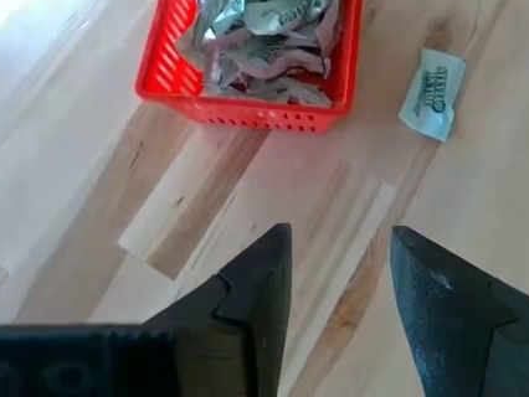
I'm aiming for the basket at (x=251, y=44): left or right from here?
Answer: left
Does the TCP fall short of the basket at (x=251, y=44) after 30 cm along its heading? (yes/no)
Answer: No
